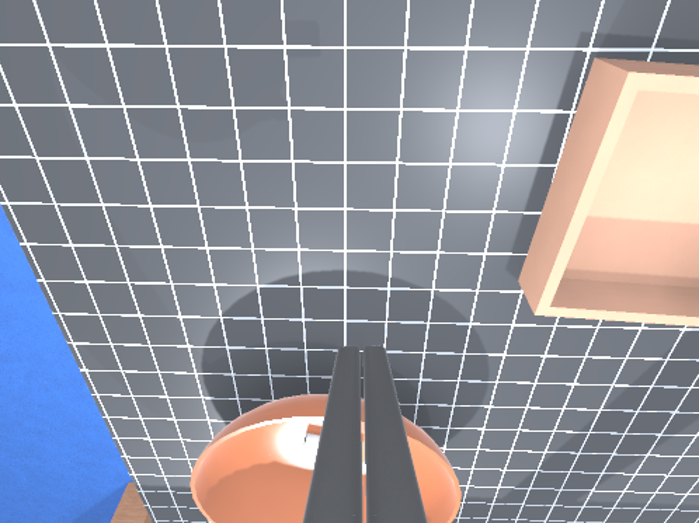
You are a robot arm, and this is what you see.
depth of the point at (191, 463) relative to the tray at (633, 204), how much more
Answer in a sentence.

With the tray at (633, 204) set to zero depth, the point at (191, 463) sits at 149 millimeters.

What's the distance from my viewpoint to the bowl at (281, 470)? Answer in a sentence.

The bowl at (281, 470) sits 369 millimeters from the camera.

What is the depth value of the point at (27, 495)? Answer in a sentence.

From the viewpoint of this photo, the point at (27, 495) is 1943 millimeters away.

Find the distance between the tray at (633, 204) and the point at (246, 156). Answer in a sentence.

A straight line from the tray at (633, 204) to the point at (246, 156) would be 200 millimeters long.

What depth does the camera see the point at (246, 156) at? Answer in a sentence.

Seen from the camera, the point at (246, 156) lies at a depth of 225 millimeters.

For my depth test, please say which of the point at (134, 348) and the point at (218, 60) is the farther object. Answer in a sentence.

Of the point at (134, 348) and the point at (218, 60), the more distant from the viewpoint is the point at (134, 348).

